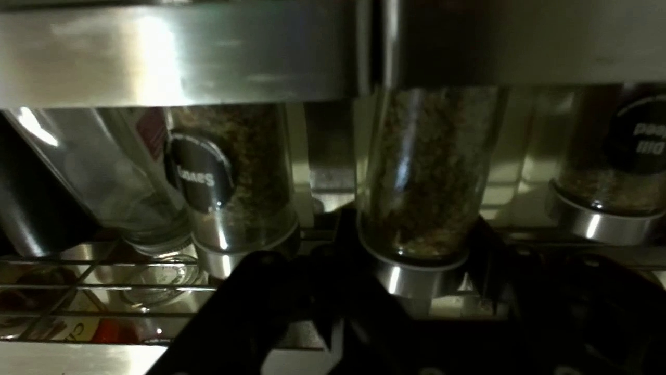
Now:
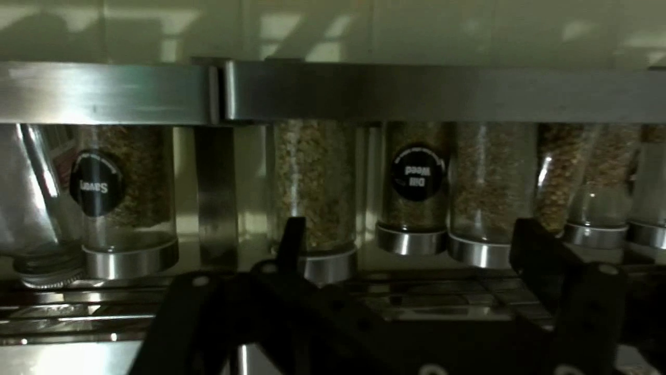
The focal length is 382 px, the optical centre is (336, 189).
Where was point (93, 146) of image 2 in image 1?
[187, 123]
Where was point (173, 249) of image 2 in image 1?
[295, 235]
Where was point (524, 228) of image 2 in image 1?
on the gripper
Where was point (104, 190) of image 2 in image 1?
[210, 183]
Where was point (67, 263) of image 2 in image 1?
[175, 231]
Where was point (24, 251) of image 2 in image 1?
[128, 224]
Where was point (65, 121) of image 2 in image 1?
[146, 103]
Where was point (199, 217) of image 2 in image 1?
[310, 164]
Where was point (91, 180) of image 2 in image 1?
[191, 169]
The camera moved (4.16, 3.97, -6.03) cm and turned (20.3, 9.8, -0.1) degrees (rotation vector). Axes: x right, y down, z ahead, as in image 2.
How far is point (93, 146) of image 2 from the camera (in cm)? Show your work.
Match in image 1: (187, 123)
Lens distortion: small
Corrected for the turn = (187, 123) rotated by (-20.3, -9.8, 0.1) degrees = (105, 260)
Parallax in y = 260 - 146 = 114 px
Pixels from centre = 260 - 189 = 71 px
Depth = (focal length · move down - pixels from centre · move ahead) / parallax = (382 · 3.97 - 71 · (-6.03)) / 114 = (1516.54 - (-428.13)) / 114 = 1944.67 / 114 = 17.1 cm
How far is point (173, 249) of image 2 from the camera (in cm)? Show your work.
Match in image 1: (295, 235)
Lens distortion: small
Corrected for the turn = (295, 235) rotated by (-20.3, -9.8, 0.1) degrees = (217, 390)
Parallax in y = 390 - 249 = 141 px
Pixels from centre = 390 - 189 = 201 px
Depth = (focal length · move down - pixels from centre · move ahead) / parallax = (382 · 3.97 - 201 · (-6.03)) / 141 = (1516.54 - (-1212.03)) / 141 = 2728.57 / 141 = 19.4 cm
